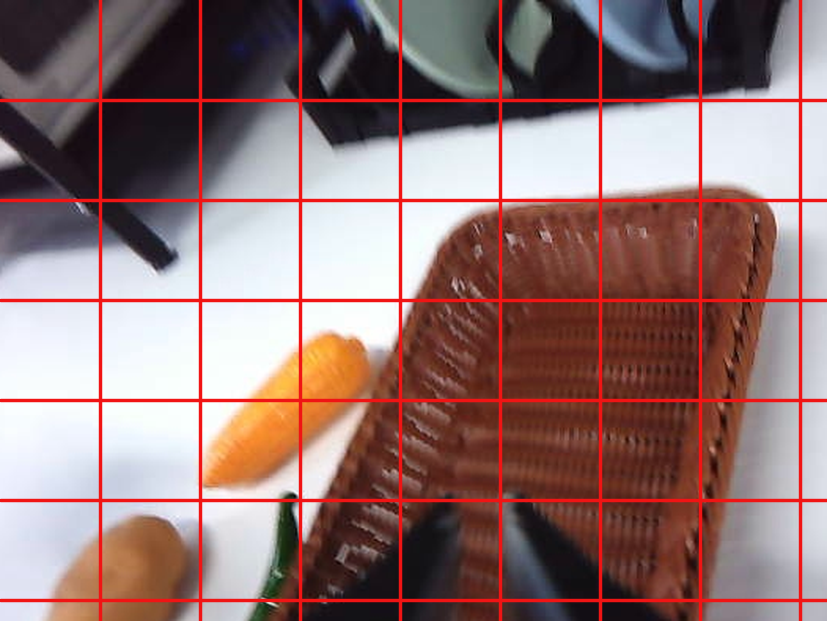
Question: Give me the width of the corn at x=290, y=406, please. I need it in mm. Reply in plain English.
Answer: Around 48 millimeters, I'd say.

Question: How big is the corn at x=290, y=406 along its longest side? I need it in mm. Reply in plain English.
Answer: It comes to about 134 millimeters.

